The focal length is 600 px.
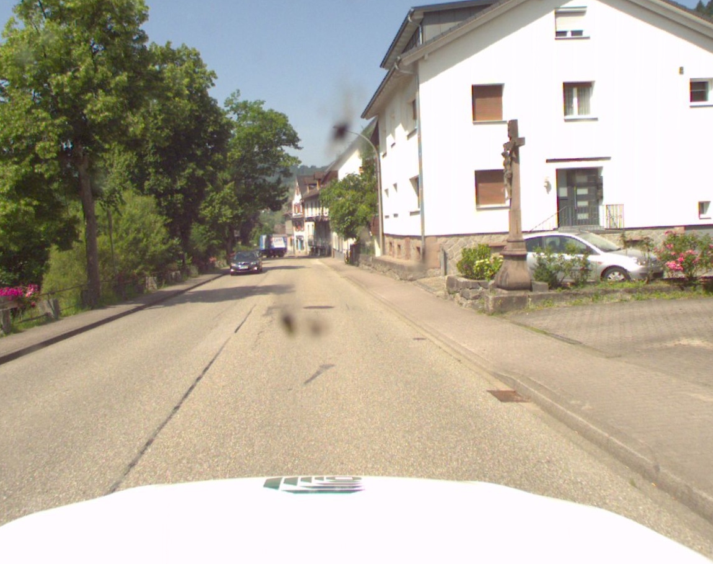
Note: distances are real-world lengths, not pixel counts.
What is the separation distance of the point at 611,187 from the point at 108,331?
1764 cm

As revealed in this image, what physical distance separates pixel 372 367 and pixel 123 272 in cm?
1916

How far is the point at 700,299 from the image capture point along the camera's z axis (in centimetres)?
1219

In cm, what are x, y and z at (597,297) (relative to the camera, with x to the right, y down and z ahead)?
(473, 28, 1258)

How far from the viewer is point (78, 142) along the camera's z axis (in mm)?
17035

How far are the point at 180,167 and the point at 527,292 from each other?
2586 cm

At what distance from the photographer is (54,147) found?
14.5 meters

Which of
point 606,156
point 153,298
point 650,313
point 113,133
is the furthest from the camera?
point 606,156

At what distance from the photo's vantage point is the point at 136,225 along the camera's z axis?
2538 cm

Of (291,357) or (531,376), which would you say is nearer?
(531,376)

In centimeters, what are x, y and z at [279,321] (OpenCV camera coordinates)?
(-172, 81, 1279)

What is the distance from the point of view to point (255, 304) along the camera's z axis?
1677 cm

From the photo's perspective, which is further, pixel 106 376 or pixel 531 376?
pixel 106 376

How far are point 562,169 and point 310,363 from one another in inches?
627

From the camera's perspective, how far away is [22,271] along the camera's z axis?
1298 inches

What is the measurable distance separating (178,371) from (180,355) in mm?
1200

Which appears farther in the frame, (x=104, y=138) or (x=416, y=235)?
(x=416, y=235)

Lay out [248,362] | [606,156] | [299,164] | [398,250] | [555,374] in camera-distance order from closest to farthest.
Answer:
[555,374] < [248,362] < [606,156] < [398,250] < [299,164]

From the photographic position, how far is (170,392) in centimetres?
639

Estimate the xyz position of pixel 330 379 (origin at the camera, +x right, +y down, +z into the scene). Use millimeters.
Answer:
(-356, 1113, 7081)

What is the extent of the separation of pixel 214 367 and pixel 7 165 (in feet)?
35.1

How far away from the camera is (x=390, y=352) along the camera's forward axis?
29.3ft

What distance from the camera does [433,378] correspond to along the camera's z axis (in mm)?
7136
